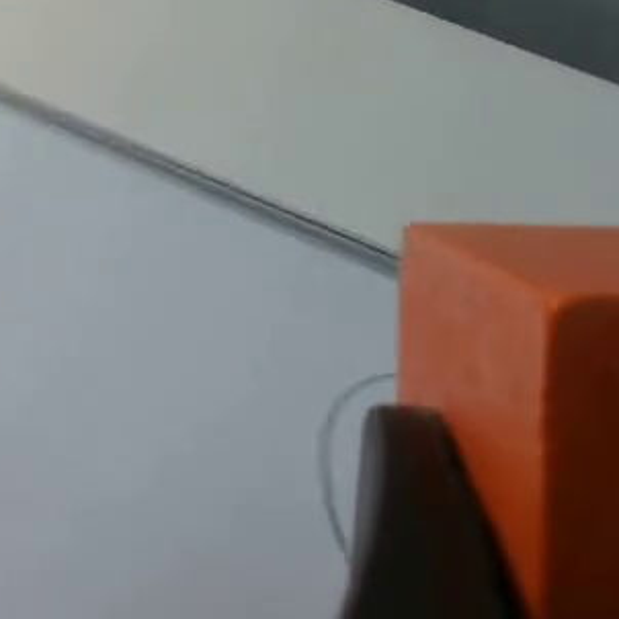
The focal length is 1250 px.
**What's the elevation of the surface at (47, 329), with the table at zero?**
Approx. 0.0 centimetres

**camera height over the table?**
Approx. 47.2 centimetres

